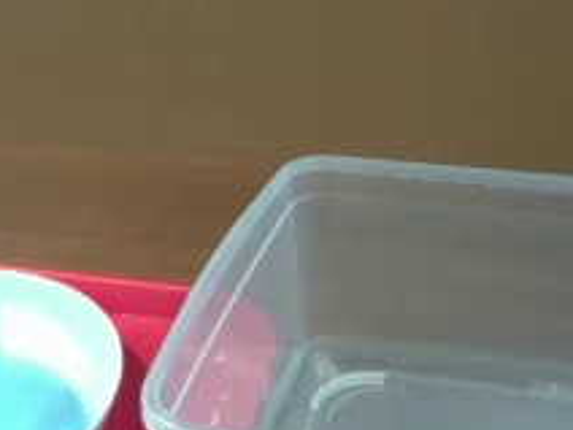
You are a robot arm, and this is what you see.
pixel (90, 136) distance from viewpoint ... 0.654 m.
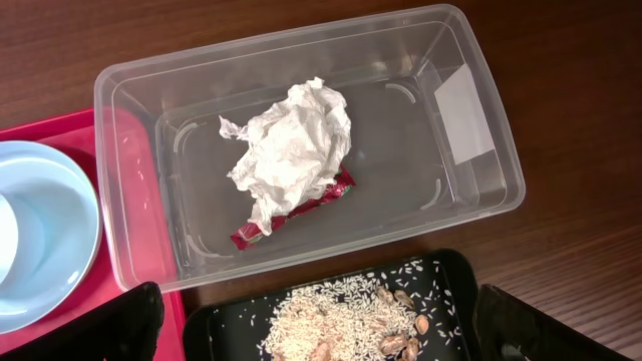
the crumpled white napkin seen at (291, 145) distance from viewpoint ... 0.313 m.
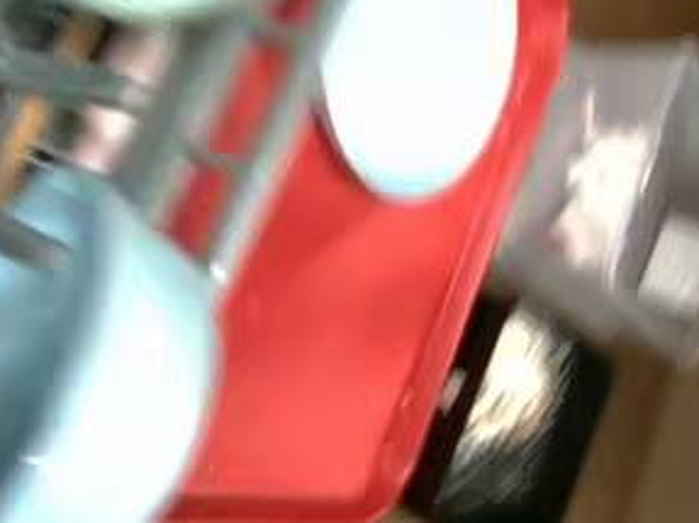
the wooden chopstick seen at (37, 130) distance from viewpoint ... 0.285 m.
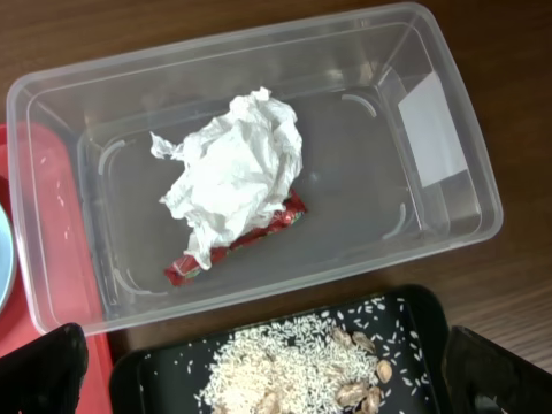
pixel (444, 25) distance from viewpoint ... 0.400 m.
